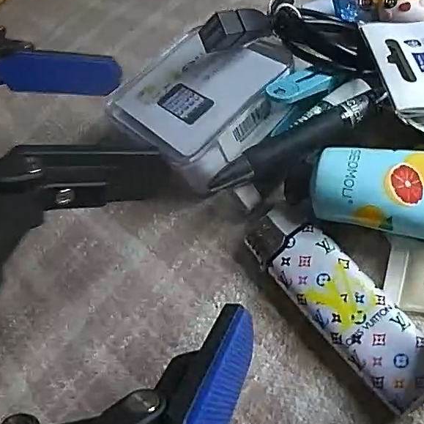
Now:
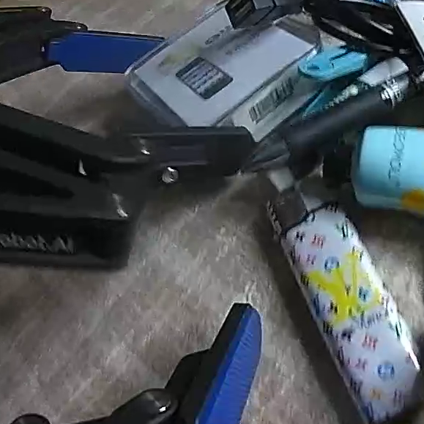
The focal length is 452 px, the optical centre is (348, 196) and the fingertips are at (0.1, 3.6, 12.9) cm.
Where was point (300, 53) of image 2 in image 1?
[275, 75]
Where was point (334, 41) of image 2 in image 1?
[302, 63]
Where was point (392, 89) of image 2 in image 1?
[352, 110]
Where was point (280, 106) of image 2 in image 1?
[259, 127]
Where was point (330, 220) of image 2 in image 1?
[311, 238]
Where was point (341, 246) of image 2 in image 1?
[326, 260]
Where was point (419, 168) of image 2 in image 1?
[371, 186]
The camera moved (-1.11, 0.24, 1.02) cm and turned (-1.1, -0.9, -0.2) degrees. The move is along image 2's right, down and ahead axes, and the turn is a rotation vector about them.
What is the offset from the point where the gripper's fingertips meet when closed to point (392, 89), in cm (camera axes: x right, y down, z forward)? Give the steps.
Same point in image 1: (352, 110)
Lens distortion: small
Corrected for the turn = (352, 110) rotated by (1.1, 0.9, 0.2) degrees = (359, 101)
Disparity in x = 359 − 392 = -33 px
Pixels from centre = 359 − 348 = 11 px
Depth = (focal length × move right − pixels from centre × move ahead) ÷ disparity = (452 × (-1.11) − 11 × 1.02) ÷ (-33) = (-501.72 − 11.22) ÷ (-33) = -512.94 ÷ (-33) = 15.5 cm
Right of the camera = (x − centre x) × depth ÷ focal length = (392 − 348) × 15.5 ÷ 452 = 1.5 cm
Down from the camera = (y − centre y) × depth ÷ focal length = (89 − 196) × 15.5 ÷ 452 = -3.7 cm
Offset = (right, down, depth) − fingertips = (1.5, -3.7, 15.5) − (0.1, 3.6, 12.9) = (1.4, -7.3, 2.6) cm
Would closing now pinch that exact spot? no
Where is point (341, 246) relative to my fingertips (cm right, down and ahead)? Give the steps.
Same point in image 1: (326, 260)
Lens distortion: small
Corrected for the turn = (326, 260) rotated by (1.1, 0.9, 0.2) degrees = (333, 251)
Disparity in x = 333 − 341 = -8 px, too small to triangulate
Estimated depth ≈ 13.4 cm
Right of the camera = (x − centre x) × depth ÷ focal length = (341 − 348) × 13.4 ÷ 452 = -0.2 cm
Down from the camera = (y − centre y) × depth ÷ focal length = (246 − 196) × 13.4 ÷ 452 = 1.5 cm
Offset = (right, down, depth) − fingertips = (-0.2, 1.5, 13.4) − (0.1, 3.6, 12.9) = (-0.3, -2.1, 0.5) cm
Would closing now pinch that exact spot? no
